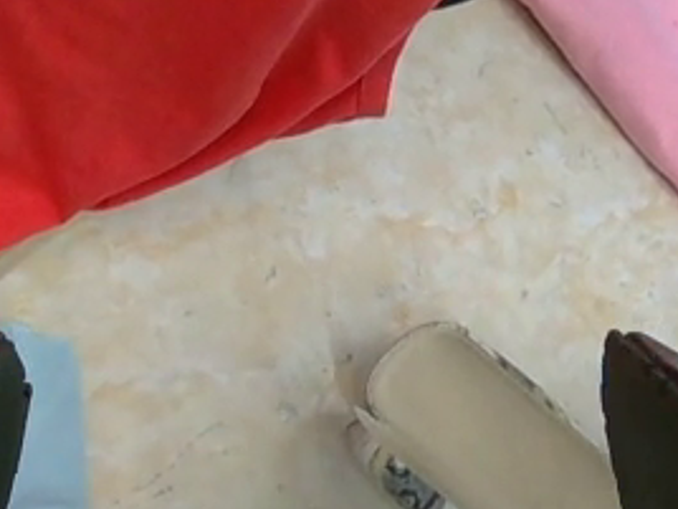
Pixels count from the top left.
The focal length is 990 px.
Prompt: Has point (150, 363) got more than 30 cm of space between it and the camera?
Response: Yep.

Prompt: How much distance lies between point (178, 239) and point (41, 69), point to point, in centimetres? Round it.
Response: Around 14 cm.

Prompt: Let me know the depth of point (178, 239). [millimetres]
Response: Around 449 mm.

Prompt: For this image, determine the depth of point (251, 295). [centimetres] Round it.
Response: Around 46 cm.

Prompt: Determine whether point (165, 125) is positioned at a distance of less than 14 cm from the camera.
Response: Nope.

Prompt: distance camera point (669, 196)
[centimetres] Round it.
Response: Around 63 cm.

